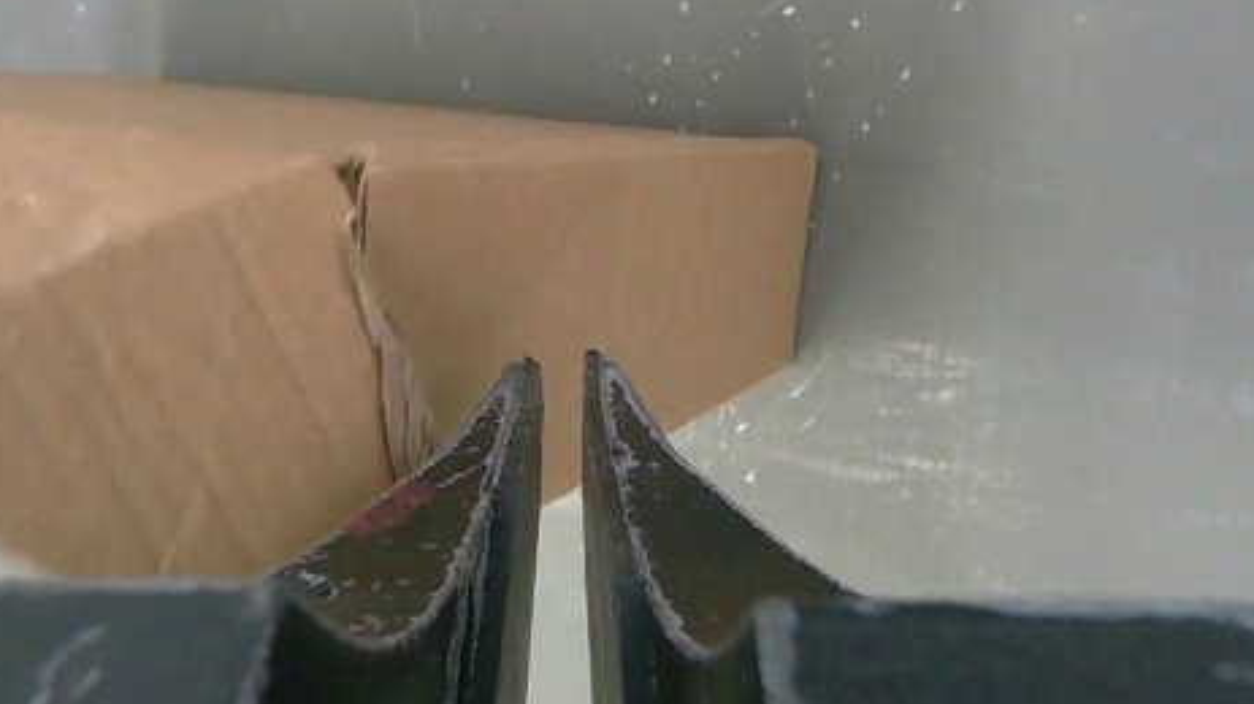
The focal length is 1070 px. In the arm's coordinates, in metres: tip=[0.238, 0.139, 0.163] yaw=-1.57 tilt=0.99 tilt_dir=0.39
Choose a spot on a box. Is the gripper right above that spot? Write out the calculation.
Box: at (144, 328)
Going straight down, the gripper lands at: (855, 321)
Offset right in the picture ≈ -0.019 m
Offset up in the picture ≈ 0.010 m
Picture right, in the arm's axes = (cos(yaw), sin(yaw)) = (cos(-1.57), sin(-1.57)) = (0.001, -1.000)
Picture up, in the arm's axes = (-sin(yaw), cos(yaw)) = (1.000, 0.001)
Move = offset right * picture right + offset up * picture up = -0.019 * (0.001, -1.000) + 0.010 * (1.000, 0.001) = (0.010, 0.019) m
Target = tip + move = (0.238, 0.139) + (0.010, 0.019) = (0.248, 0.158) m
Length of the move = sqrt(0.010^2 + 0.019^2) = 0.021 m
Lined up (within 0.02 m)? 0.021 >= 0.02, so no
